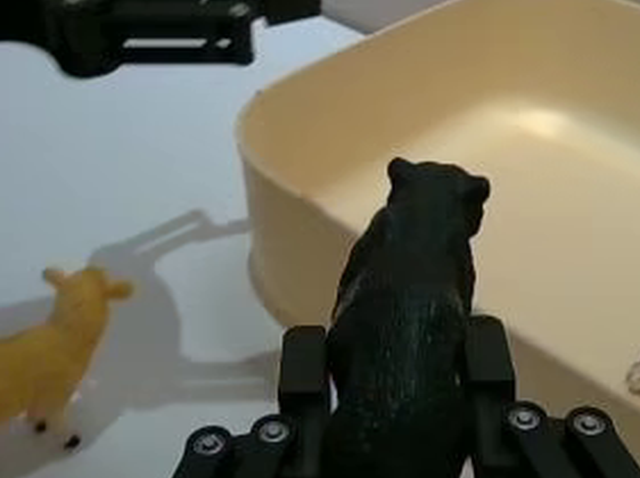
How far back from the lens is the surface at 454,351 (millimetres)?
about 163 millimetres
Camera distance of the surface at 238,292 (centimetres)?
about 40.6 centimetres
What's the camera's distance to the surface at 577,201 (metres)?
about 0.461 metres
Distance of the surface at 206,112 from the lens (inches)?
about 20.5 inches
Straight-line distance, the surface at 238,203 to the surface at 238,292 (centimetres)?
about 6.6 centimetres
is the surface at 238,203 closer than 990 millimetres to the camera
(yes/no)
yes
